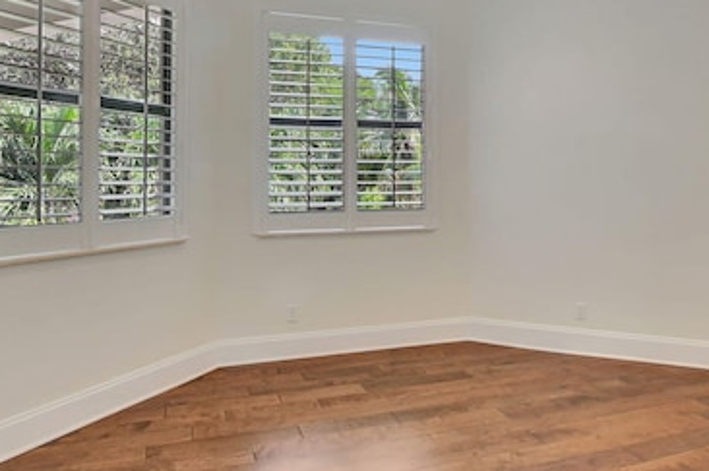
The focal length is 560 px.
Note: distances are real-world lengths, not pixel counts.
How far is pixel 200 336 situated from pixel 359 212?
134cm

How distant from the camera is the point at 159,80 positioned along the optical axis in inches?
134

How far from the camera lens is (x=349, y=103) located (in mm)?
4009

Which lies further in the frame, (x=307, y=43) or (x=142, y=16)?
(x=307, y=43)

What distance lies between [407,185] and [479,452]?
2.09 m

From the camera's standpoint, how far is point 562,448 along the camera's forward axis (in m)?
2.66

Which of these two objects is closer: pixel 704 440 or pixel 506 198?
pixel 704 440

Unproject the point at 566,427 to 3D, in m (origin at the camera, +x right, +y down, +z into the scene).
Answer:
(1.09, 0.96, 2.88)

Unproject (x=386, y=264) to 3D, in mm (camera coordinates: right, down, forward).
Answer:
(255, 197, 4236)

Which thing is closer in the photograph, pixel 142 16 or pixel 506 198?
pixel 142 16

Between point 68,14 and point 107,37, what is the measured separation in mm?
238

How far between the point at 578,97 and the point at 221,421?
3.11 metres

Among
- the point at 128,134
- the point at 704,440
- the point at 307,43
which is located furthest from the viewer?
the point at 307,43

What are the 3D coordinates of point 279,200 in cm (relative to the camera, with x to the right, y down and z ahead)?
(-50, -26, 398)

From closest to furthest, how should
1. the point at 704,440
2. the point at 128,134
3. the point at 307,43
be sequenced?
the point at 704,440
the point at 128,134
the point at 307,43

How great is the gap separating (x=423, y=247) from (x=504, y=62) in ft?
5.06

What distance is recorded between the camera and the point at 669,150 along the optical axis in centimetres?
363

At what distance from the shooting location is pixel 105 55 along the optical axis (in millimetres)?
3086

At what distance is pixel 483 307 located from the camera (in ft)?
14.3

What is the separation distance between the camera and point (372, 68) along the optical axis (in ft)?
13.3

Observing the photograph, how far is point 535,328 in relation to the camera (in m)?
4.17

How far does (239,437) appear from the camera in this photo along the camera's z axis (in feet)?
9.63

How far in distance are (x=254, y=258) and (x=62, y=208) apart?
52.1 inches
